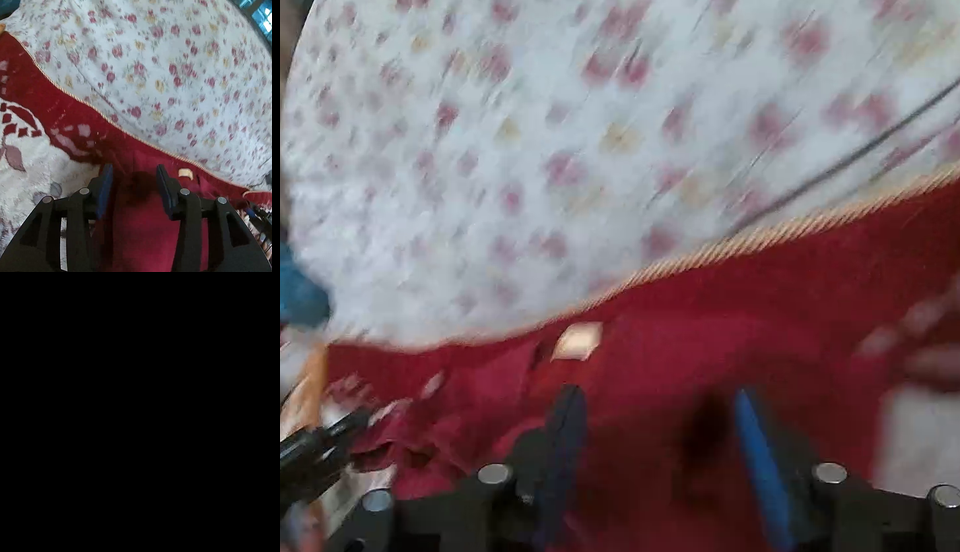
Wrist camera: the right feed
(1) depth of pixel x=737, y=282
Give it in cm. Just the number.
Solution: 26.5
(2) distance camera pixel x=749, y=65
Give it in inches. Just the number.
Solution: 8.5
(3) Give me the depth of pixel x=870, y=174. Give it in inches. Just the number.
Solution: 8.3
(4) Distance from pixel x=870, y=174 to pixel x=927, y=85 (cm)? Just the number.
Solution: 6.9
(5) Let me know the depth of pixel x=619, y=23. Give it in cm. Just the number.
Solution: 25.2
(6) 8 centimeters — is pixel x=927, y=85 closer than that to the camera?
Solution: No.
